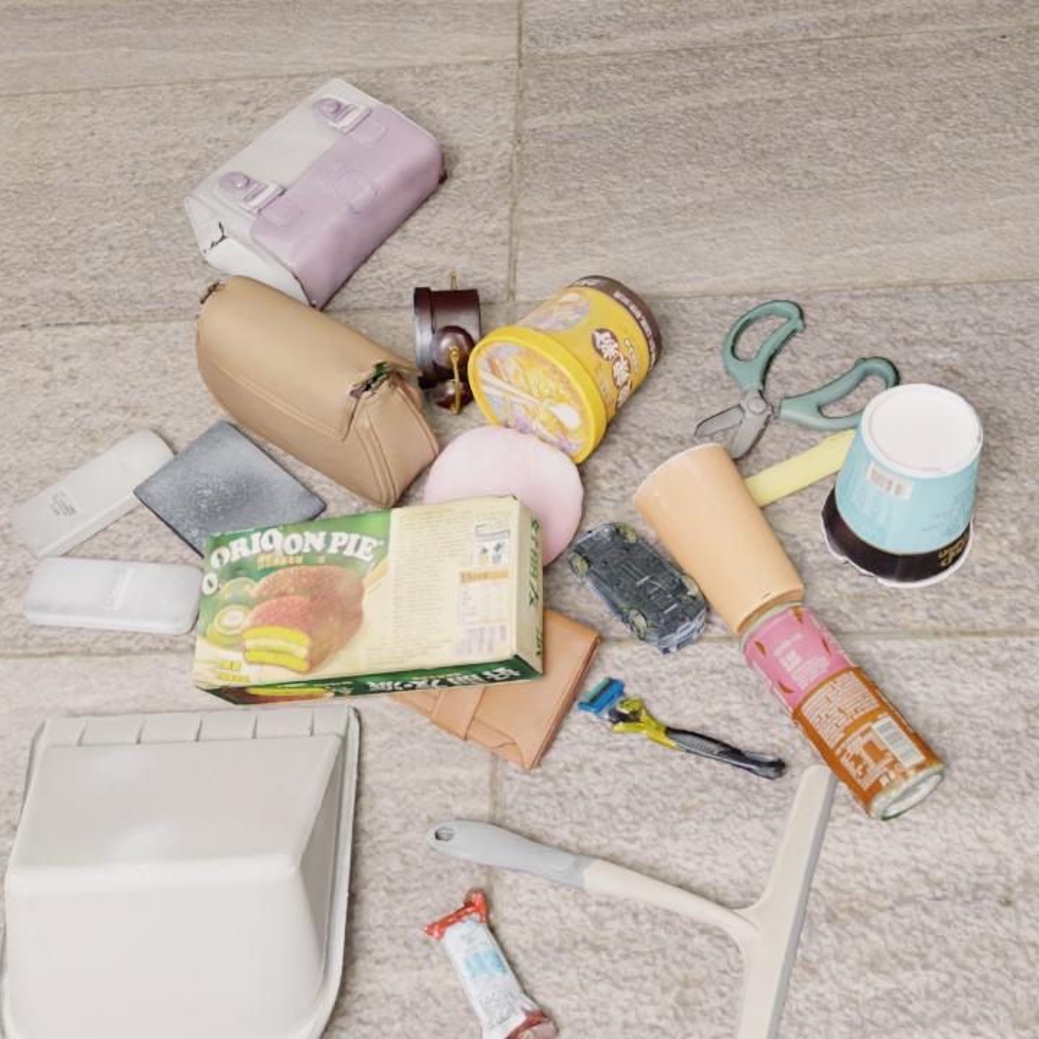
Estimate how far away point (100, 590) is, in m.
0.989
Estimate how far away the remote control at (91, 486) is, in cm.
105.6
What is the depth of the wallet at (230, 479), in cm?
103.2
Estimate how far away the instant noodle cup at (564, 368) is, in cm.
102.4
